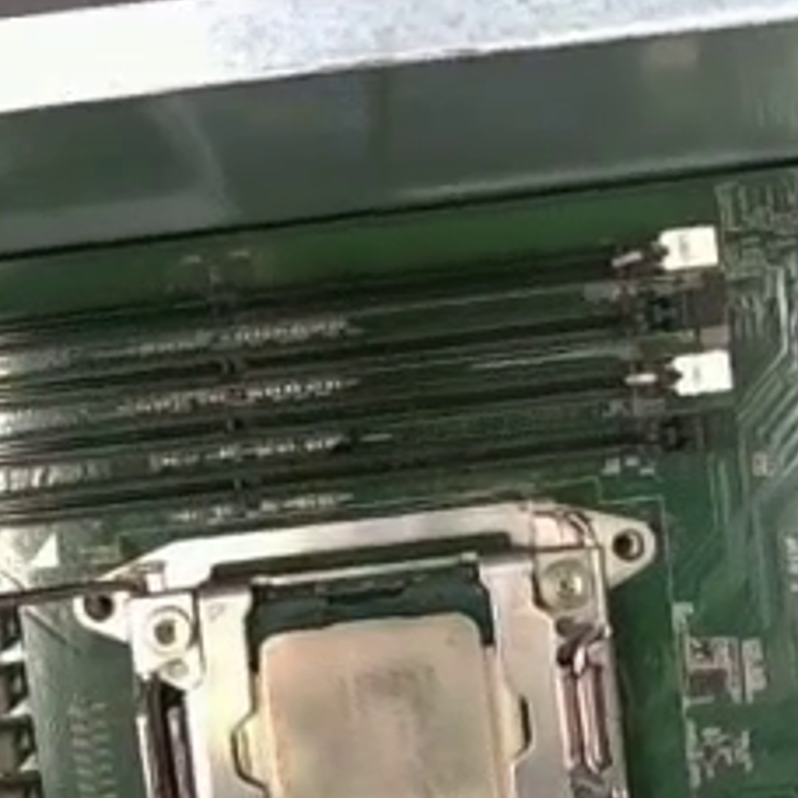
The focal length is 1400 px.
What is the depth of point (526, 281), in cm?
24.2
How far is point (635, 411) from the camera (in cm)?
24.3
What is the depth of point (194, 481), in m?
0.24
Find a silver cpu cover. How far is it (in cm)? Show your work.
Position in the image: (414, 750)
Endpoints: (149, 756), (616, 706)
Span in pixels = sqrt((616 - 149)^2 + (756 - 706)^2) = 470 px
Real span: about 8.1 cm
Depth = focal length * real span / span in pixels = 1400 * 8.1 / 470 = 24.1 cm
